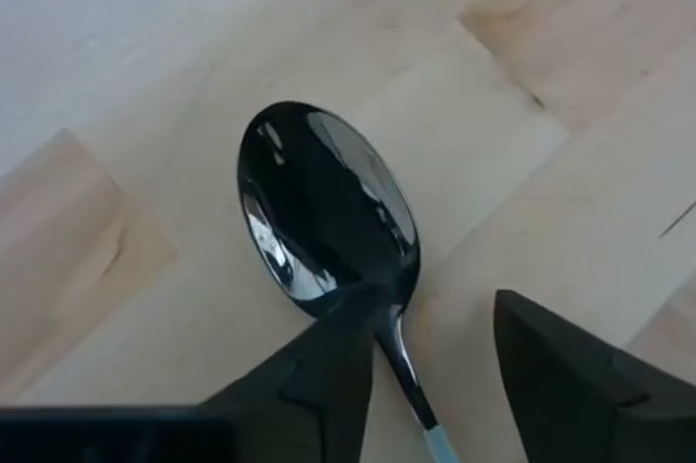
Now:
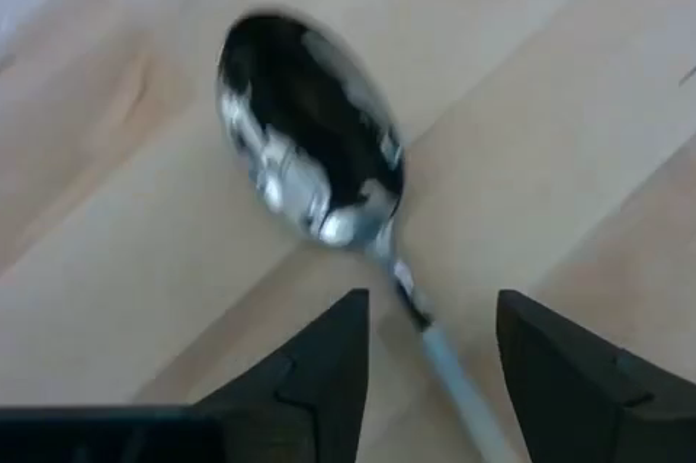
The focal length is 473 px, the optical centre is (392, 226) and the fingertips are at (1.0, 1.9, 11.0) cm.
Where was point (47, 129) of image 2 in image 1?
[15, 292]
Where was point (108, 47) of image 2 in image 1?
[86, 205]
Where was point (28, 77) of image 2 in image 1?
out of view
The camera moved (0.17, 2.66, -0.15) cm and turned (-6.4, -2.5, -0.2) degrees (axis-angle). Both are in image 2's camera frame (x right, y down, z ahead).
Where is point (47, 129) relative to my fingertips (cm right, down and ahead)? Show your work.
Match in image 1: (15, 292)
Lens distortion: small
Corrected for the turn = (15, 292) rotated by (6.4, 2.5, 0.2) degrees = (51, 236)
Parallax in y = 236 − 129 = 107 px
Pixels from centre = 236 − 226 = 10 px
Depth = (focal length × move down − pixels from centre × move ahead) ÷ parallax = (473 × 2.66 − 10 × (-0.15)) ÷ 107 = (1258.18 − (-1.5)) ÷ 107 = 1259.68 ÷ 107 = 11.8 cm
Right of the camera = (x − centre x) × depth ÷ focal length = (47 − 392) × 11.8 ÷ 473 = -8.6 cm
Down from the camera = (y − centre y) × depth ÷ focal length = (129 − 226) × 11.8 ÷ 473 = -2.4 cm
Offset = (right, down, depth) − fingertips = (-8.6, -2.4, 11.8) − (1.0, 1.9, 11.0) = (-9.6, -4.3, 0.8) cm
Between the fingers? no
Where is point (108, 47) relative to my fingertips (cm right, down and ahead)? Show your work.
Match in image 1: (86, 205)
Lens distortion: small
Corrected for the turn = (86, 205) rotated by (6.4, 2.5, 0.2) degrees = (111, 152)
Parallax in y = 152 − 47 = 105 px
Pixels from centre = 152 − 226 = -74 px
Depth = (focal length × move down − pixels from centre × move ahead) ÷ parallax = (473 × 2.66 − (-74) × (-0.15)) ÷ 105 = (1258.18 − 11.1) ÷ 105 = 1247.08 ÷ 105 = 11.9 cm
Right of the camera = (x − centre x) × depth ÷ focal length = (108 − 392) × 11.9 ÷ 473 = -7.1 cm
Down from the camera = (y − centre y) × depth ÷ focal length = (47 − 226) × 11.9 ÷ 473 = -4.5 cm
Offset = (right, down, depth) − fingertips = (-7.1, -4.5, 11.9) − (1.0, 1.9, 11.0) = (-8.1, -6.4, 0.9) cm
Between the fingers? no
